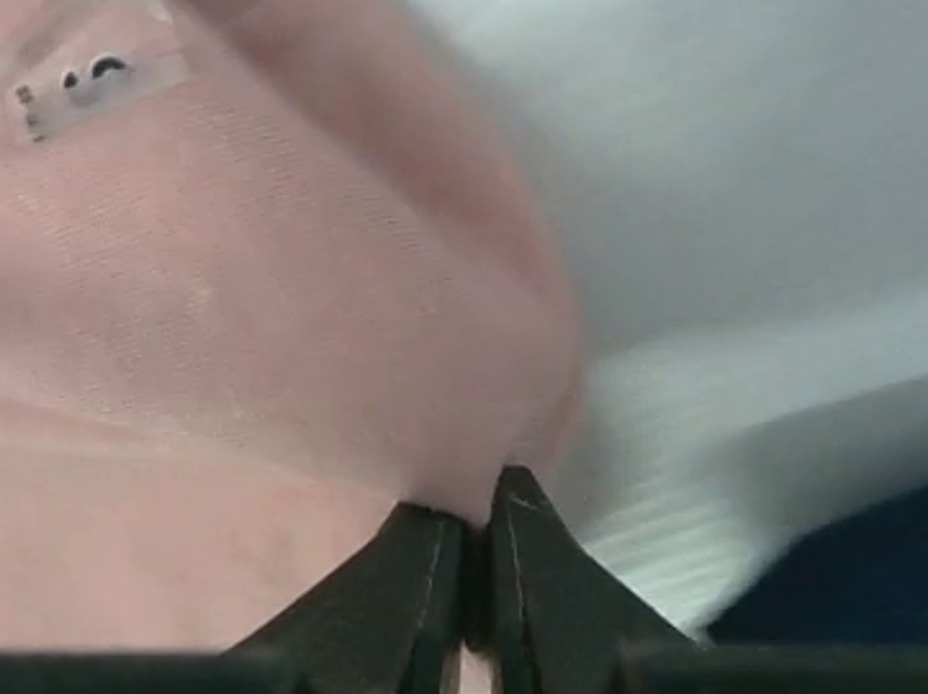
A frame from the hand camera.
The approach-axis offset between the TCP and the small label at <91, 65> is 2.3 centimeters.
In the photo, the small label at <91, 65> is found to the left of the gripper.
